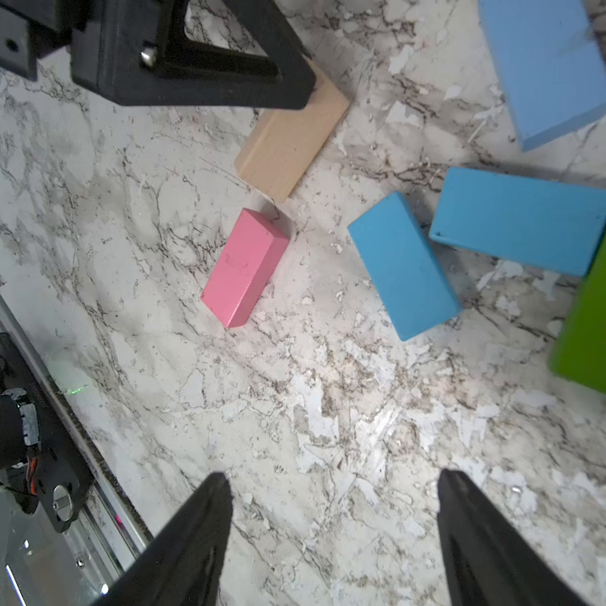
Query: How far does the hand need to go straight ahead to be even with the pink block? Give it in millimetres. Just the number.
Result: 117
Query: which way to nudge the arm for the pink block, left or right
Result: left
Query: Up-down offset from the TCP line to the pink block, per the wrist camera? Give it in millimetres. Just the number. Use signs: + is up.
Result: +18
